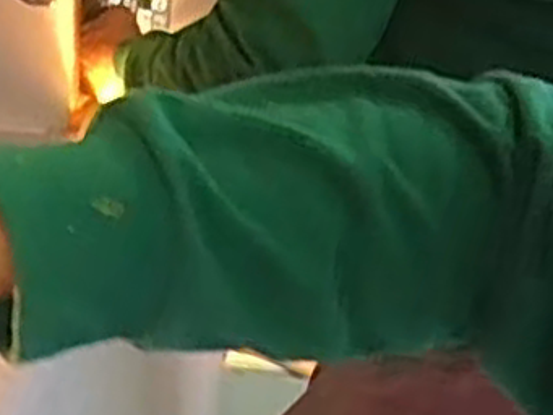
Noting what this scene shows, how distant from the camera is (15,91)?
106.9 cm

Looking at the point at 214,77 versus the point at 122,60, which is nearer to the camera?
the point at 214,77

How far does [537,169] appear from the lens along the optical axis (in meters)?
0.370

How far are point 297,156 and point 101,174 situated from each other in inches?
2.47

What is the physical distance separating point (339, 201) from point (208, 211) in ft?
0.145

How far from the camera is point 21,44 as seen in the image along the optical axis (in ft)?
3.473

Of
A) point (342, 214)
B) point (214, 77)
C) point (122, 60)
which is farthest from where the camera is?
point (122, 60)

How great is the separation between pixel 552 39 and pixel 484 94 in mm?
523

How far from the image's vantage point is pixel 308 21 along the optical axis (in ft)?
2.823

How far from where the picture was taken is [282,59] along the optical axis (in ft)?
2.825

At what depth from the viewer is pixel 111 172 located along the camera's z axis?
331mm

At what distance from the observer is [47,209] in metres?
0.320

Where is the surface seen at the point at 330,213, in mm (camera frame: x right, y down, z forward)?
(17, 2, 353)

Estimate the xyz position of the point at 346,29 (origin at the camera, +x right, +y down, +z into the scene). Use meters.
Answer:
(0.055, -0.140, 0.874)

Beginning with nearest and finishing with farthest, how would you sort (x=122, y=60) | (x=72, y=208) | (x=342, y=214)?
(x=72, y=208), (x=342, y=214), (x=122, y=60)

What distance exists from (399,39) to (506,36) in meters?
0.085

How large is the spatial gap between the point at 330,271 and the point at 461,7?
0.567m

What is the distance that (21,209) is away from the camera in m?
0.321

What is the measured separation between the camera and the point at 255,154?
35.0 centimetres

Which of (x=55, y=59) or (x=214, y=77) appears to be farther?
(x=55, y=59)

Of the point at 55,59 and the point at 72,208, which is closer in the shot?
the point at 72,208

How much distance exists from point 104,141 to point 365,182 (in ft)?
0.274

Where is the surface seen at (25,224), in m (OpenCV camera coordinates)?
(-0.073, 0.005, 0.322)
